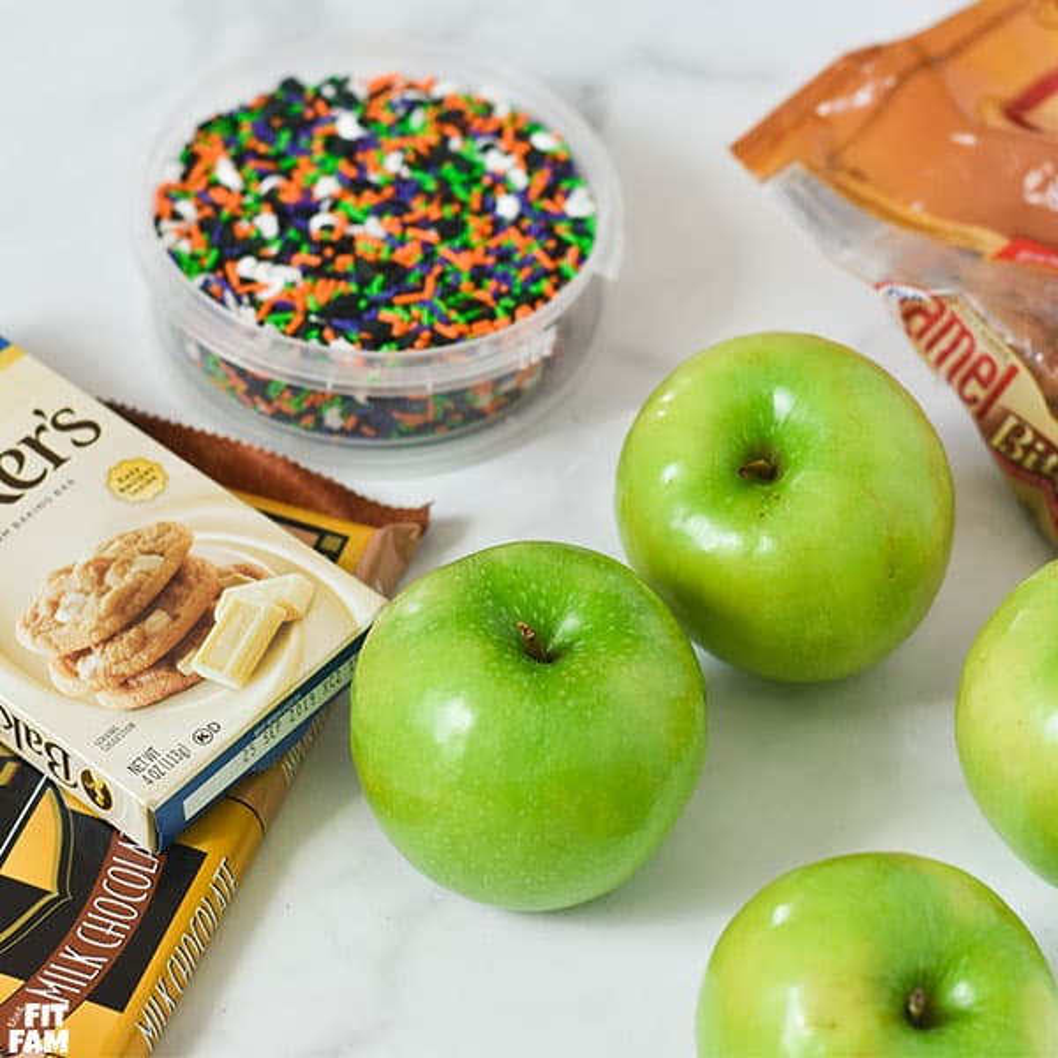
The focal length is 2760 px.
If I'm looking through this camera, how far away is pixel column 439, row 632?
Maybe 53.8 centimetres.

depth check: the clear plastic lid beyond the green apple near column 528, row 723?
yes

Camera distance of the plastic sprinkle container?
I'd estimate 64.5 centimetres.

